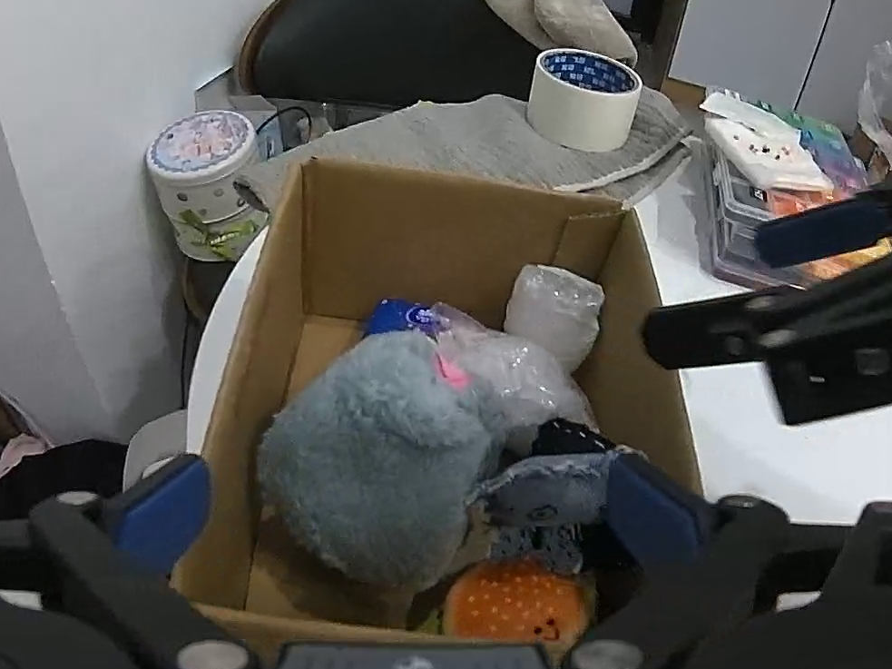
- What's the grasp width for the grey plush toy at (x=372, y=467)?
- About 6.9 centimetres.
